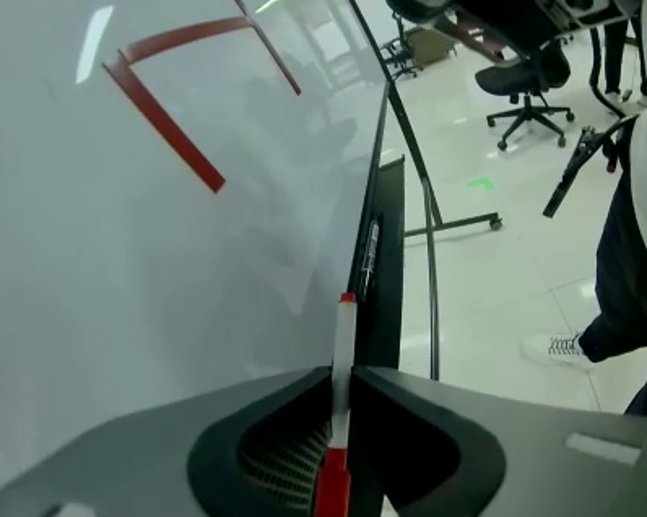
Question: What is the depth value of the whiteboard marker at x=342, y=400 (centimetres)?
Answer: 10.2

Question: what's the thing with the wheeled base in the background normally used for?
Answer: Sitting at a desk

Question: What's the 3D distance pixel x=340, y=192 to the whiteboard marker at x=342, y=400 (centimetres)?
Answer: 18.6

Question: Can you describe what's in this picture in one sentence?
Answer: A gripper holds a red and white marker next to a whiteboard with red marks on it, with office chairs and people's legs visible on a shiny tiled floor.

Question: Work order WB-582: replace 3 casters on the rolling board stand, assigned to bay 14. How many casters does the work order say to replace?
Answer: 3 casters

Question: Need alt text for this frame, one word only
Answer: Whiteboard

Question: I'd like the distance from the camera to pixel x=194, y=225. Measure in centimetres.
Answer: 10.4

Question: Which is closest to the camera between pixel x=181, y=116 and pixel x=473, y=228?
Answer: pixel x=181, y=116

